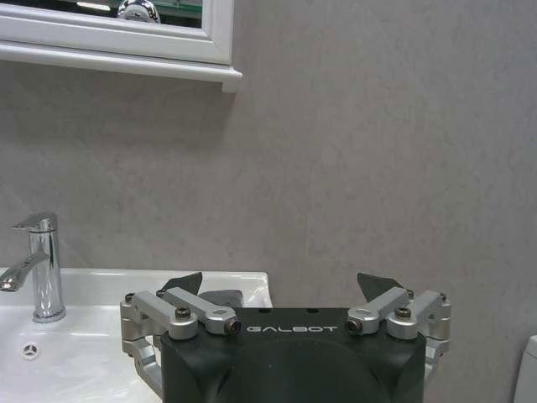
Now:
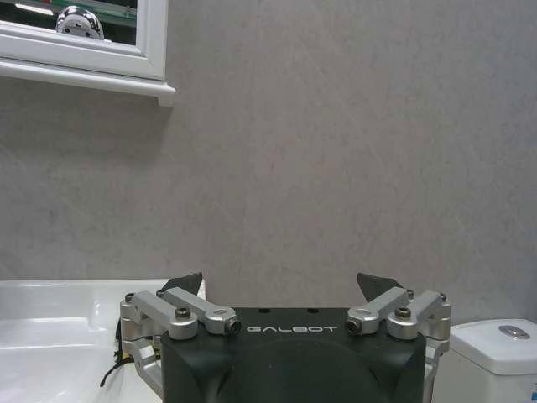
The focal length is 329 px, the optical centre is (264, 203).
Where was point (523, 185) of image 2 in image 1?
out of view
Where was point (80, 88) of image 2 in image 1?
[144, 77]
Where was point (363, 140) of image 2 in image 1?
[441, 124]
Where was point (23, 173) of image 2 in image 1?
[93, 164]
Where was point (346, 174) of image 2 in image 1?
[420, 162]
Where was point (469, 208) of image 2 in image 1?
out of view
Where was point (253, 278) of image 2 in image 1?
[317, 273]
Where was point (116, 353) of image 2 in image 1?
hidden
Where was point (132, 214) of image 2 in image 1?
[195, 205]
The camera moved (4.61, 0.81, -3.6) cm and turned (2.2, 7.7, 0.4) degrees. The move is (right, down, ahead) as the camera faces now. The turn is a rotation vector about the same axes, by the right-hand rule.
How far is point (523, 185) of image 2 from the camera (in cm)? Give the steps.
Match in image 1: out of view, so can't triangulate
Depth by eye ≈ 96.1 cm
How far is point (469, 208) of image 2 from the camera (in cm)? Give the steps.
Match in image 1: out of view, so can't triangulate
Depth by eye ≈ 91.6 cm
